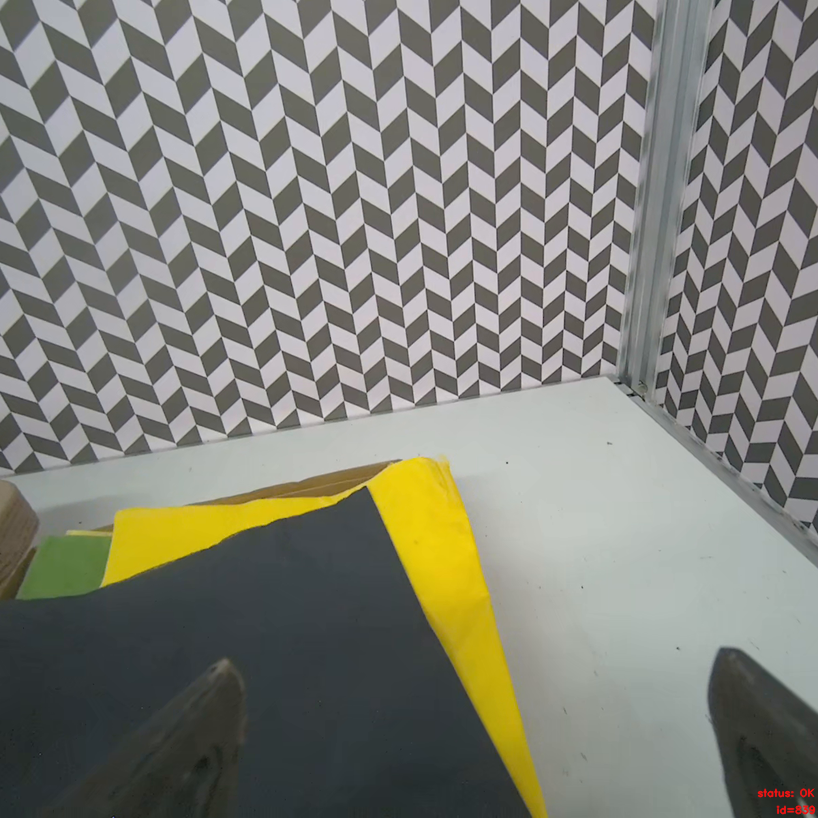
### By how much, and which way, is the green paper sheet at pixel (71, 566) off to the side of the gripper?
Just about 194 millimeters to the left.

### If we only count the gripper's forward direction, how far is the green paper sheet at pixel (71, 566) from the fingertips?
The green paper sheet at pixel (71, 566) is 119 millimeters ahead.

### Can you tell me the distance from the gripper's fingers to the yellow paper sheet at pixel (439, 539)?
I estimate 144 millimeters.

